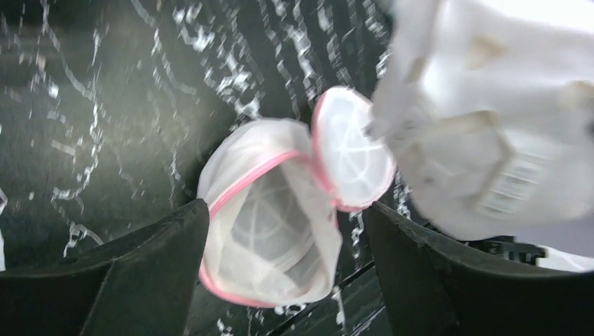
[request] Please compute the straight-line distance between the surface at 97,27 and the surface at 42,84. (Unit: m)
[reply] 0.066 metres
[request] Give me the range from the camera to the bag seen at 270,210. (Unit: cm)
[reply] 33.0 centimetres
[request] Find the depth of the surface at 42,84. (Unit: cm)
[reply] 22.9 centimetres
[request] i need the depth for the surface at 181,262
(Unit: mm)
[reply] 115 millimetres
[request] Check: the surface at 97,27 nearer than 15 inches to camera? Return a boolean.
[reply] true
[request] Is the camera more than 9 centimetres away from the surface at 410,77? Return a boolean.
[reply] true
